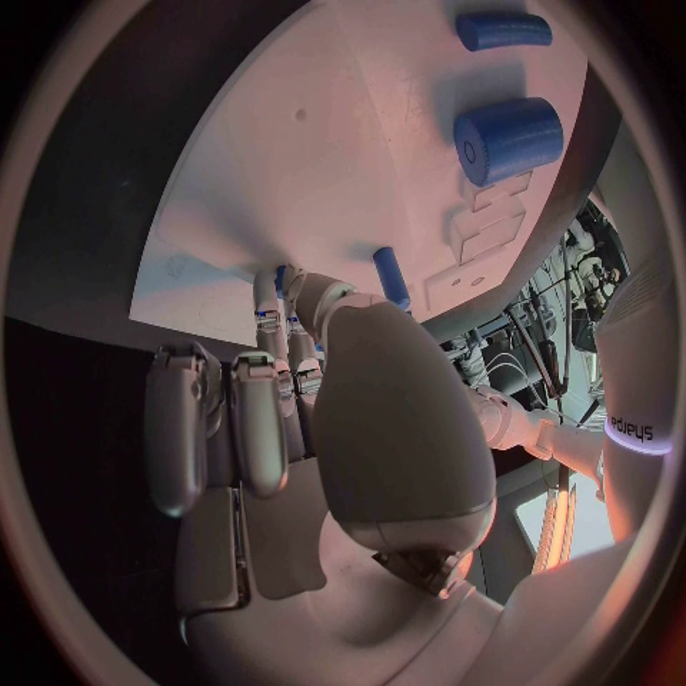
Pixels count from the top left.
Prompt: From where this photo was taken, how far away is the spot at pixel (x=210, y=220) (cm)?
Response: Maybe 8.5 cm.

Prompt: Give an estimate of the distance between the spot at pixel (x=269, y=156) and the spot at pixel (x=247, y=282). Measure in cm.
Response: About 8.6 cm, straight-line.

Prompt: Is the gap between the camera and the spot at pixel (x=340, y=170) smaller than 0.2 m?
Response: Yes.

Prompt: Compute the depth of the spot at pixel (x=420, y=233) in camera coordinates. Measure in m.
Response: 0.141 m, roughly.

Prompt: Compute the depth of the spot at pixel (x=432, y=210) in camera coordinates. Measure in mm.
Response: About 120 mm from the camera.

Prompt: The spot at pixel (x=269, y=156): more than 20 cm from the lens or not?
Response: No.

